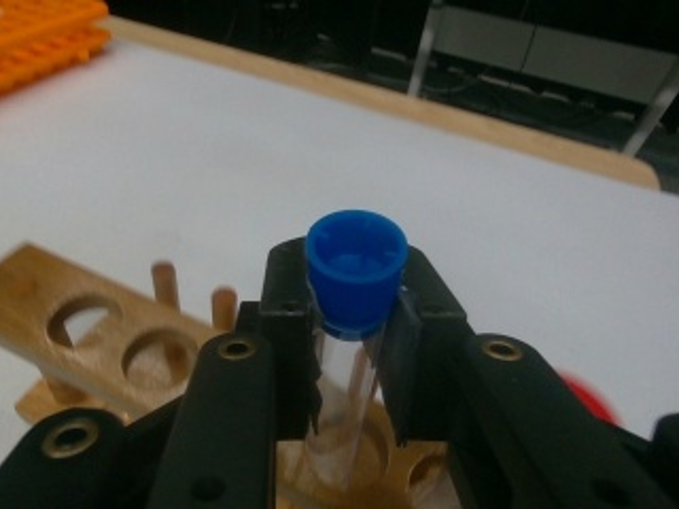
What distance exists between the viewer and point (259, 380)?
0.064 meters

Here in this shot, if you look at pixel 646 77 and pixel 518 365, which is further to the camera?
pixel 646 77

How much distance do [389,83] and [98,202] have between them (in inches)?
71.37

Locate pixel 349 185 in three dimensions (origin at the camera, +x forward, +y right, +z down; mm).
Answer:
(360, 7, -54)

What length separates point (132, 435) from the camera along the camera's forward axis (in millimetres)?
61

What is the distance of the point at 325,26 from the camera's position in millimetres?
2037

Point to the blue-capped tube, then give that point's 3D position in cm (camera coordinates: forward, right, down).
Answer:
[353,319], at (8.1, 0.2, 1.1)

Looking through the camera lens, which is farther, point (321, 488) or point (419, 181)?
point (419, 181)

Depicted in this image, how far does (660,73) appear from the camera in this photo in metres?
1.494

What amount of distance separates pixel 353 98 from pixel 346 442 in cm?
46.5

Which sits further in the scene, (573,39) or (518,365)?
(573,39)

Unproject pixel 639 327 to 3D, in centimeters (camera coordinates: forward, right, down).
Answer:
(29.5, 18.0, 4.4)

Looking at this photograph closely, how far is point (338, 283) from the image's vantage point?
7.7 cm

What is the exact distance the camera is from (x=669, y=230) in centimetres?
37.4

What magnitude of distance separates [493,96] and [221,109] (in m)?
1.816

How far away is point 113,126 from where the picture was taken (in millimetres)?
376

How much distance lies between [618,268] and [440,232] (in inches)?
4.80

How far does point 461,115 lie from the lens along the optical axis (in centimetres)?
51.3
